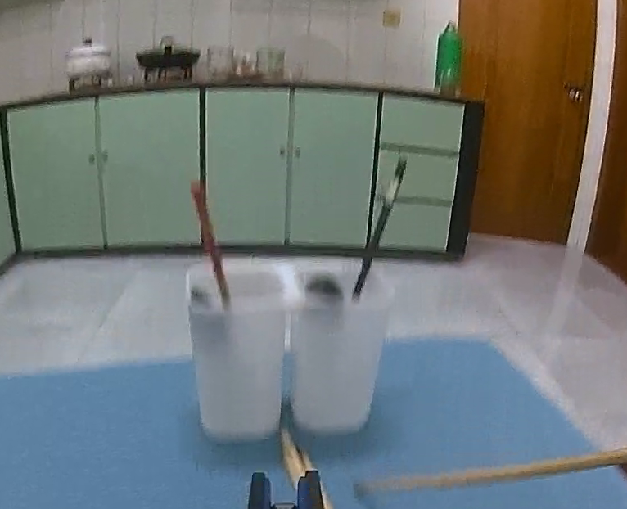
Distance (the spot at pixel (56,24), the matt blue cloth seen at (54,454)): 2.69 metres
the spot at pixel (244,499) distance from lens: 0.32 metres
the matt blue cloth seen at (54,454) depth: 0.34 metres
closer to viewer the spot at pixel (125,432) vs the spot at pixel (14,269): the spot at pixel (125,432)
